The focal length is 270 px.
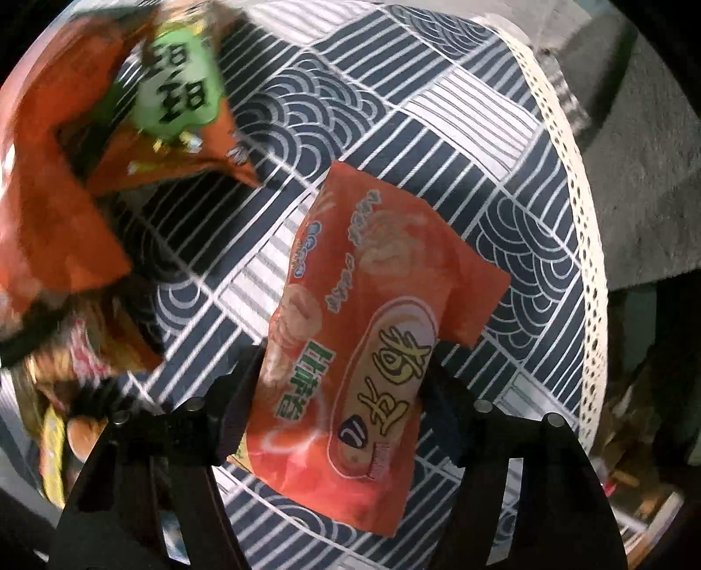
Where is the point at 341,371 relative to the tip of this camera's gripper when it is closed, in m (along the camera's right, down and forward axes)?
(-0.001, -0.009, -0.046)

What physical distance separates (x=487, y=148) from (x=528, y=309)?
0.286ft

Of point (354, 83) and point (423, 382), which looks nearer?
point (423, 382)

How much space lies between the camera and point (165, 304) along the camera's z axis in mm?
112

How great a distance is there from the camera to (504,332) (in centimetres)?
11.3

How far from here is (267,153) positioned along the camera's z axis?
11.7 cm

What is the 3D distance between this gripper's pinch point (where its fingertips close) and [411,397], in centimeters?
5.0

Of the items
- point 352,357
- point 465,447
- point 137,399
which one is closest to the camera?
point 465,447

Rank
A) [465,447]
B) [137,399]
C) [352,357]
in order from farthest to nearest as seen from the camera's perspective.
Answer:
[137,399] → [352,357] → [465,447]

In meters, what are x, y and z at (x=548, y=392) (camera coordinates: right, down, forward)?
(0.115, 0.060, 0.107)

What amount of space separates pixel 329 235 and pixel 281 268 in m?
0.04

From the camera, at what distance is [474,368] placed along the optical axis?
114mm

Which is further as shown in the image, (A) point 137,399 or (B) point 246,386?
(A) point 137,399

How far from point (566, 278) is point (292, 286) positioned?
0.14 metres

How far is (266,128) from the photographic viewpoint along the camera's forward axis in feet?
0.38

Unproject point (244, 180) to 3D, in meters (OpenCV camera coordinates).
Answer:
(-0.044, -0.048, 0.113)

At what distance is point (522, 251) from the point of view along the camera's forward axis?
0.373 ft

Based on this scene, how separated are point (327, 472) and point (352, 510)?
2.0cm

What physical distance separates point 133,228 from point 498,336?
196 millimetres

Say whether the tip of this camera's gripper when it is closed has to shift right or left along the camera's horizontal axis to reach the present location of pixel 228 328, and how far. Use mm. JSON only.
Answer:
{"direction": "left", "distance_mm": 51}

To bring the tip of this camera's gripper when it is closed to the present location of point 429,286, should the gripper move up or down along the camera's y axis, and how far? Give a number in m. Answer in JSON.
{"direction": "up", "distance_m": 0.036}

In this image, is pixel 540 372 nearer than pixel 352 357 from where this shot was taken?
No

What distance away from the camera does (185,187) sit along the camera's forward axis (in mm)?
116

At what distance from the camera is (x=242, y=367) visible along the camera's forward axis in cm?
9.1

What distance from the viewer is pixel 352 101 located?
0.394ft

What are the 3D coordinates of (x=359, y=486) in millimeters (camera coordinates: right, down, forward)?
(7, 69, 74)

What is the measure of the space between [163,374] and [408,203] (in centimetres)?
13.6
